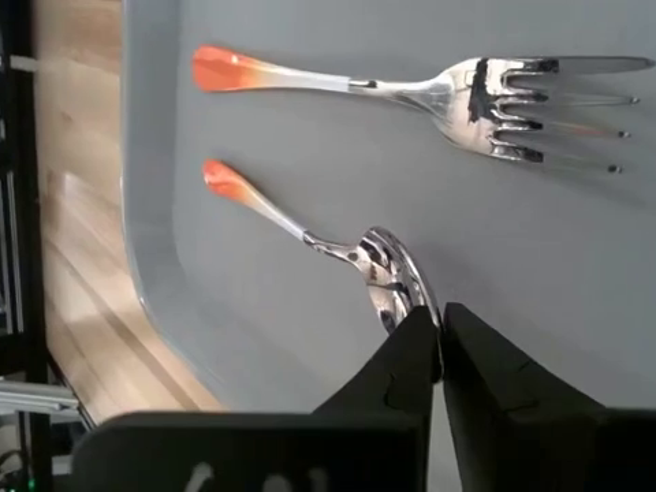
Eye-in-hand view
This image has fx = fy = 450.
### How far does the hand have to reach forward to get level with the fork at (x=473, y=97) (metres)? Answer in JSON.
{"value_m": 0.03}

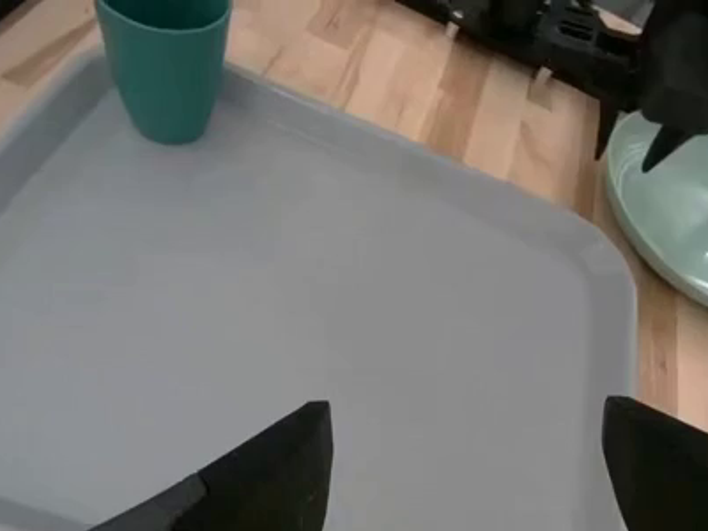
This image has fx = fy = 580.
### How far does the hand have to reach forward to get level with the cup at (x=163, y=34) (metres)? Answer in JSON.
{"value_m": 0.27}

